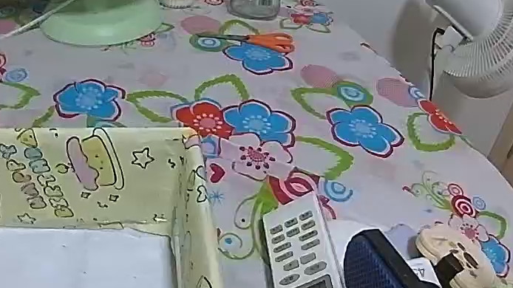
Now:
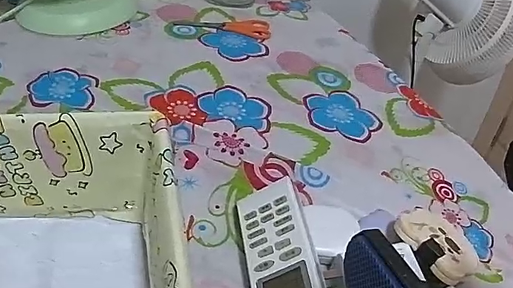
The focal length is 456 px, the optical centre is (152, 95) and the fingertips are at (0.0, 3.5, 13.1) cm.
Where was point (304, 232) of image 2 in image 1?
[329, 247]
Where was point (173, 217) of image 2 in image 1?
[207, 234]
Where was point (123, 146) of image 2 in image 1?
[154, 161]
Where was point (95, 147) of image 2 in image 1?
[128, 161]
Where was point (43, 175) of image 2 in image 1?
[75, 188]
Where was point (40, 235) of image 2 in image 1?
[69, 246]
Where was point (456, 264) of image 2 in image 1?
[474, 279]
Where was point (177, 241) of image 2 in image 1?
[211, 257]
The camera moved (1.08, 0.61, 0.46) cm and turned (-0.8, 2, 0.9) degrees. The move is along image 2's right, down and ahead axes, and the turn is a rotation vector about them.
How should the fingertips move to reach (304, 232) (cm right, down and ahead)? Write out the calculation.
Same point in image 1: (329, 247)
Lens distortion: too large to triangulate
Estimated depth ≈ 27.2 cm
Right of the camera ≈ 9.8 cm
Down from the camera ≈ 8.8 cm
Offset = (right, down, depth) - fingertips = (9.8, 8.8, 27.2) - (0.0, 3.5, 13.1) = (9.8, 5.3, 14.1) cm
Would closing now pinch that exact spot? no
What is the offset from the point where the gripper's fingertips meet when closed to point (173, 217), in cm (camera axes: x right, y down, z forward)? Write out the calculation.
Same point in image 1: (207, 234)
Lens distortion: too large to triangulate
Estimated depth ≈ 21.3 cm
Right of the camera = (x - centre x) × depth / focal length = (173 - 152) × 21.3 / 456 = 1.0 cm
Down from the camera = (y - centre y) × depth / focal length = (217 - 95) × 21.3 / 456 = 5.7 cm
Offset = (right, down, depth) - fingertips = (1.0, 5.7, 21.3) - (0.0, 3.5, 13.1) = (1.0, 2.2, 8.2) cm
Would closing now pinch that exact spot? no
